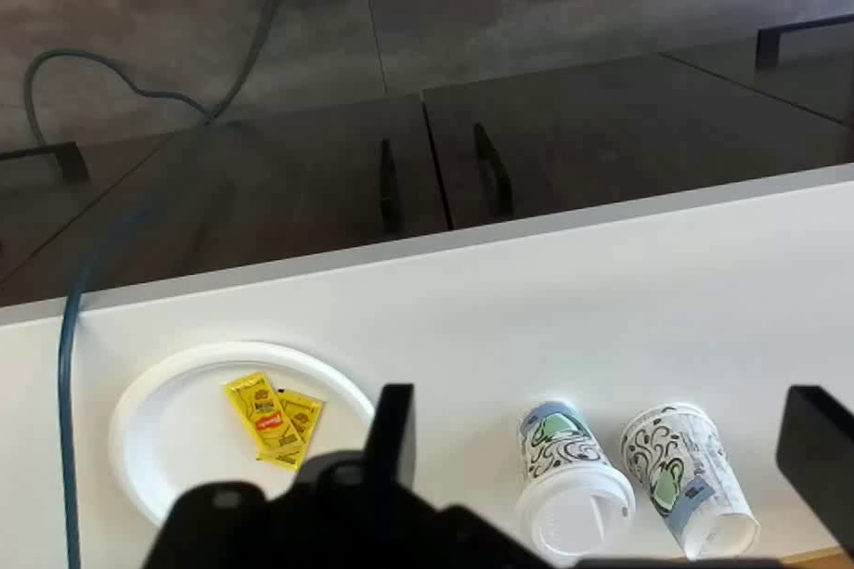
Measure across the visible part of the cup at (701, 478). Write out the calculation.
Real size ≈ 7.0 cm
Edges: (650, 500), (730, 466)
Size in the image = √((730 - 650)² + (500 - 466)²) = 87 px
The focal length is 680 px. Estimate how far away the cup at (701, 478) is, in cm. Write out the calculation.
Depth = focal length · real size / size in the image = 680 · 7.0 / 87 = 54.7 cm
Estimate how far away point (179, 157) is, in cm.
98.1
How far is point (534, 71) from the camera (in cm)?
125.4
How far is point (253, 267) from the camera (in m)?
0.54
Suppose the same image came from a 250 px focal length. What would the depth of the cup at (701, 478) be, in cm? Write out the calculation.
Depth = focal length · real size / size in the image = 250 · 7.0 / 87 = 20.1 cm
